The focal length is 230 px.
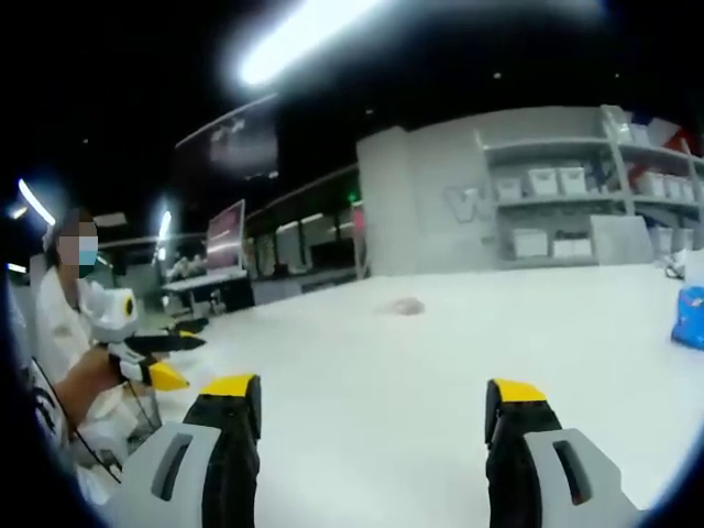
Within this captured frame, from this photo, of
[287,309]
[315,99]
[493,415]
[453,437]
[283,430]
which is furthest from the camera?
[315,99]

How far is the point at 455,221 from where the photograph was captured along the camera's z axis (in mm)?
2570

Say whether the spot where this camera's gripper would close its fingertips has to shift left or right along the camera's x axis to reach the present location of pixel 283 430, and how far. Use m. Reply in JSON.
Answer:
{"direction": "left", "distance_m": 0.083}

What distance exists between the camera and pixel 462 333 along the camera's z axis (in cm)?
34.5

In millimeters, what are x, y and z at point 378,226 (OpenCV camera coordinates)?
(173, -603, 3062)

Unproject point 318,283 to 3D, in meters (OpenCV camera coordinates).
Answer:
(-0.548, 0.137, 2.657)

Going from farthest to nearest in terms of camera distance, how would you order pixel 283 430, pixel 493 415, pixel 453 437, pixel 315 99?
pixel 315 99 → pixel 283 430 → pixel 453 437 → pixel 493 415

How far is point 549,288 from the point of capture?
0.504 metres

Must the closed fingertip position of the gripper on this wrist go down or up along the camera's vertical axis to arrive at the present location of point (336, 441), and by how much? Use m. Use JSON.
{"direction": "down", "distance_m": 0.078}

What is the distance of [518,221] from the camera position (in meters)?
2.100

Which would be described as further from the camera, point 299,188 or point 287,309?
point 299,188

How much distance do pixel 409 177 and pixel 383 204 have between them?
0.502 meters

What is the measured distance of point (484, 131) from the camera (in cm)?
219.8

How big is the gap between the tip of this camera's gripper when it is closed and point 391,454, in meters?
0.075

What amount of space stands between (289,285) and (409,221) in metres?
1.636

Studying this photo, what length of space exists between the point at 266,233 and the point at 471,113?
4246 mm

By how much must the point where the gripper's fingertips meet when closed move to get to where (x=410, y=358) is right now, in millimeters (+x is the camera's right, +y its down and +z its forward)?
(48, 60, 164)

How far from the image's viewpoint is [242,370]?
28.2 centimetres

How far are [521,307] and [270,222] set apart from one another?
4.761 metres

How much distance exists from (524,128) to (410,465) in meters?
3.151

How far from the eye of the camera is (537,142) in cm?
137.7

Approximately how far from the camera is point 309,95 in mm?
2133

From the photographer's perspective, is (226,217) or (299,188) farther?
(299,188)

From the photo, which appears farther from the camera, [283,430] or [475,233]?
[475,233]

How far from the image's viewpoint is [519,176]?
1.622 m

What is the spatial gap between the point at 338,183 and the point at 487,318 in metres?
3.717

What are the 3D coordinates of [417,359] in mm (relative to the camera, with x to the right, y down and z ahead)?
(67, 115, 285)
